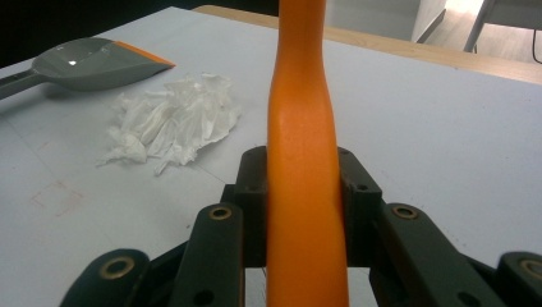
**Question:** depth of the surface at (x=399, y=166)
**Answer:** 24.1 cm

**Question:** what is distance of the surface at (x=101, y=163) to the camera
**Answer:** 27.3 cm

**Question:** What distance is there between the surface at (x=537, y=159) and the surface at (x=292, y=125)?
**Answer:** 26.4 cm

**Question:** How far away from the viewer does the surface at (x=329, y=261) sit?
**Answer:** 7.2 cm

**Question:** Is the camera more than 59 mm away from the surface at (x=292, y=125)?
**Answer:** yes

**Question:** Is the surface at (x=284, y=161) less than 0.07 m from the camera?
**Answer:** no

